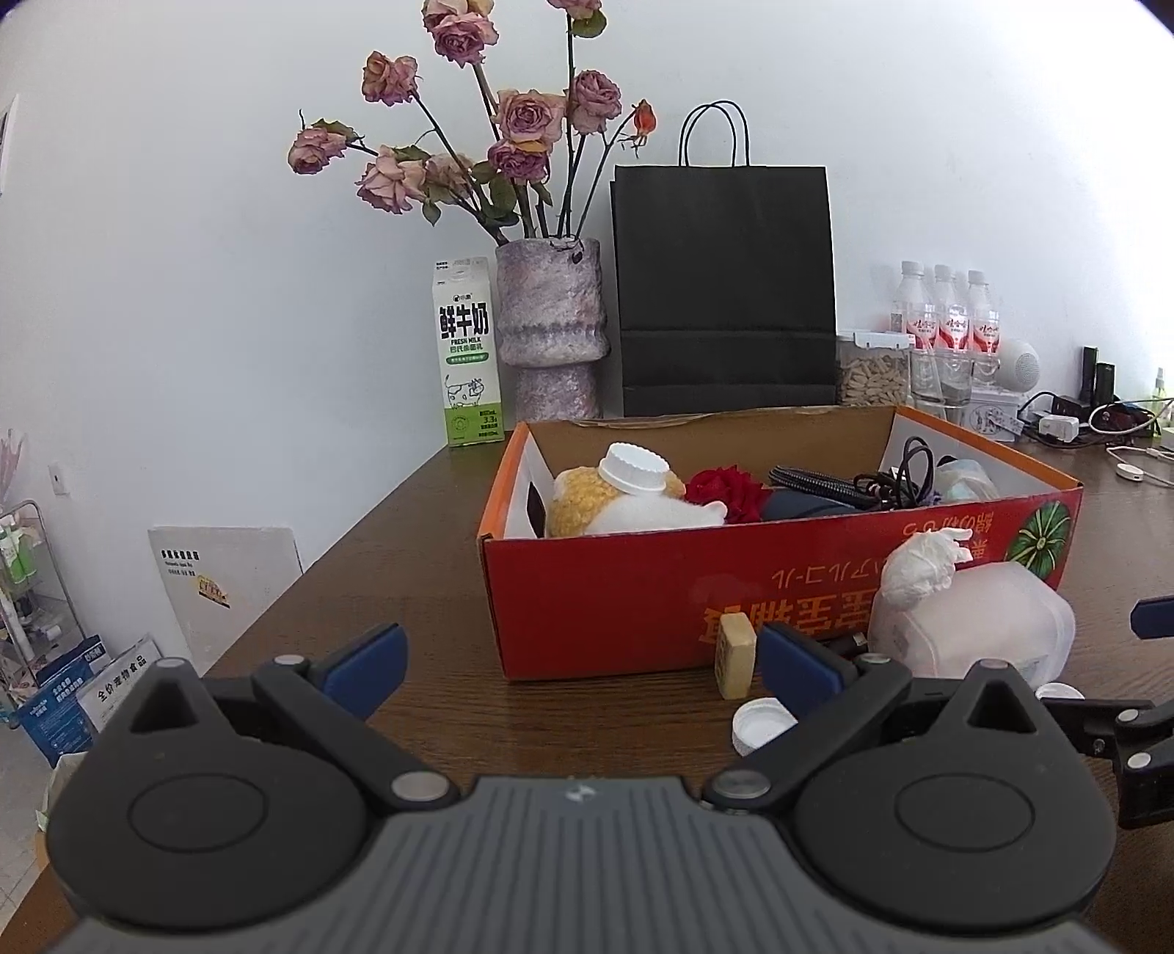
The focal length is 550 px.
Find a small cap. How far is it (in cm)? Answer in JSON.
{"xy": [629, 468], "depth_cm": 30.4}
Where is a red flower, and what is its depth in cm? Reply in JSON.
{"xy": [727, 485], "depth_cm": 32.1}
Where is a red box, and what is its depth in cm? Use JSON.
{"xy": [629, 601], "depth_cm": 21.8}
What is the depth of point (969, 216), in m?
0.590
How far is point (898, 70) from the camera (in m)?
0.528
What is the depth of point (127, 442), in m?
0.840
